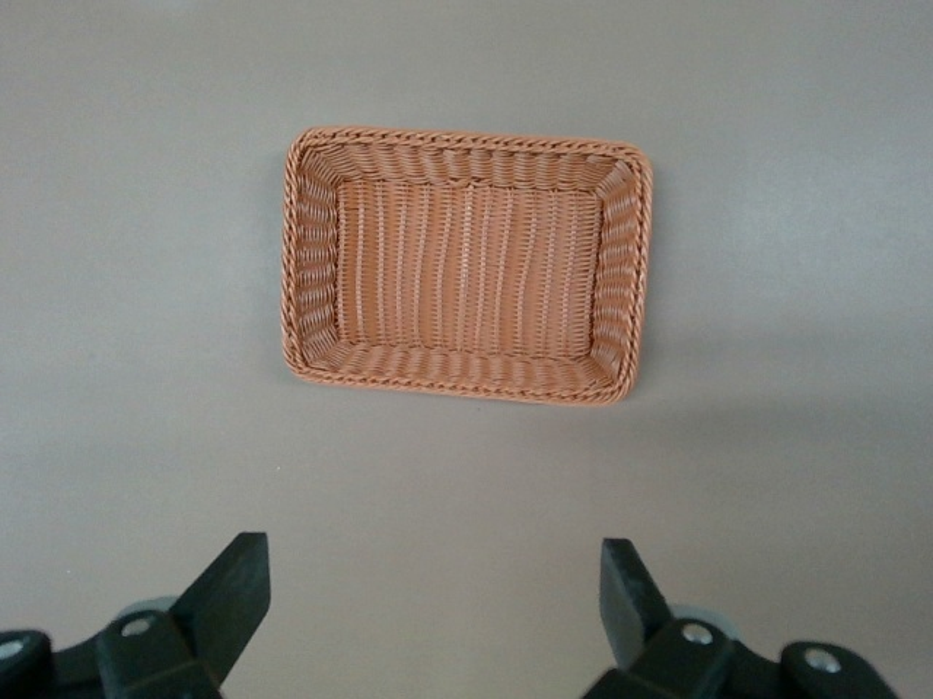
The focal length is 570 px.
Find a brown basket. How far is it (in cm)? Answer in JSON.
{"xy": [458, 262], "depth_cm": 58.9}
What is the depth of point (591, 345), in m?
0.59
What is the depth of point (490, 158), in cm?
53.6
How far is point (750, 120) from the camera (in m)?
0.56
